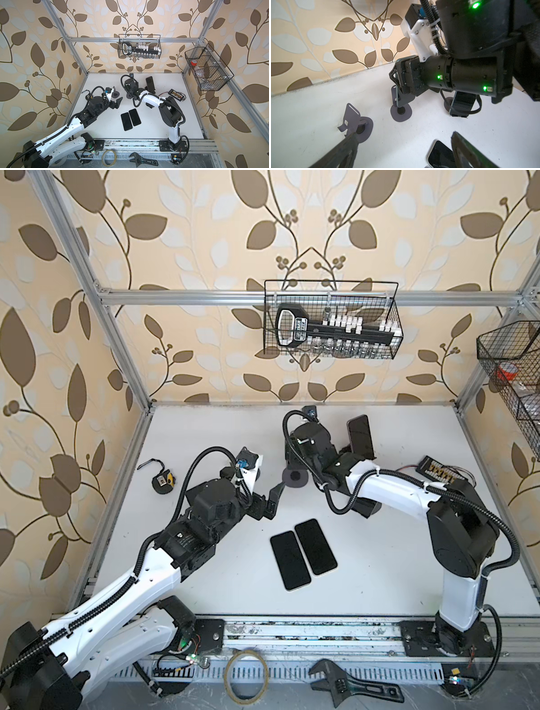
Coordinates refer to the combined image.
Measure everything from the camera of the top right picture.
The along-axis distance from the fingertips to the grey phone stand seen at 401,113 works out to 21.5 cm.
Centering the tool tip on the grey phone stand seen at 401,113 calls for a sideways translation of 1.2 cm left.
